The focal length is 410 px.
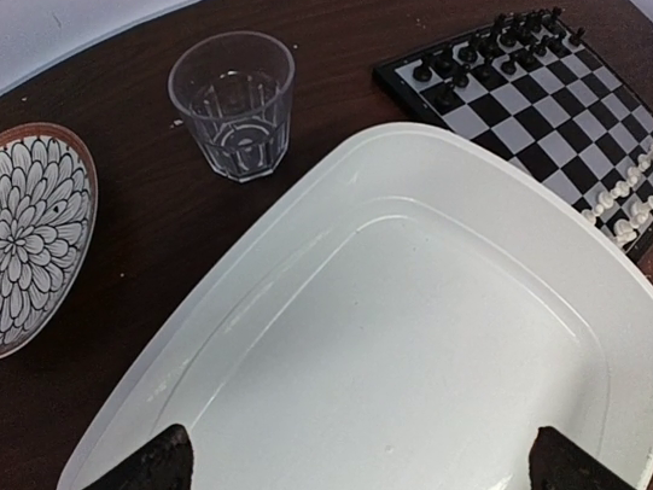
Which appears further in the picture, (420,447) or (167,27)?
(167,27)

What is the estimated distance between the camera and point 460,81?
0.334 metres

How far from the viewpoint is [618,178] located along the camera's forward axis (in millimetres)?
309

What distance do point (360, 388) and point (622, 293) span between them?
190 mm

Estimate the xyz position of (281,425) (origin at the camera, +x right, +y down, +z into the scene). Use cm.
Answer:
(-3.1, 11.7, 24.7)

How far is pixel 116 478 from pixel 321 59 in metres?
0.375

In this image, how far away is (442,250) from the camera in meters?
0.292

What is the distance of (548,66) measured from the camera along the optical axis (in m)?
0.357

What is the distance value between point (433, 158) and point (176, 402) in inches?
8.97

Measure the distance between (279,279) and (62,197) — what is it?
20.4 centimetres

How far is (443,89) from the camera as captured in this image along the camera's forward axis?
32.6 cm

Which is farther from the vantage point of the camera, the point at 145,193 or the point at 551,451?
the point at 145,193

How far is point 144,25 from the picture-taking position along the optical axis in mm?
388

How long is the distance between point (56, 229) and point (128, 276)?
0.082 metres

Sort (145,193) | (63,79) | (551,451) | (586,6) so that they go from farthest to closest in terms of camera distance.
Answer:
(586,6), (63,79), (145,193), (551,451)

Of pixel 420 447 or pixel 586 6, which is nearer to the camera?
pixel 420 447

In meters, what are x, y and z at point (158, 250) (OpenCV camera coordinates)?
(-0.128, 0.004, 0.292)

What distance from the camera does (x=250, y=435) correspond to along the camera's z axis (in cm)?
24.4

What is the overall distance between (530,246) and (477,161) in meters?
0.076

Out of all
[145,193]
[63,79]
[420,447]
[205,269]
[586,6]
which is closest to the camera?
[420,447]

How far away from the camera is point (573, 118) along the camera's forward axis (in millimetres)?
332

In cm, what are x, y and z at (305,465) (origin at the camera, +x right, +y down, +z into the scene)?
(-1.5, 14.3, 23.7)

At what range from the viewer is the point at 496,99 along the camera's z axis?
33.4 cm
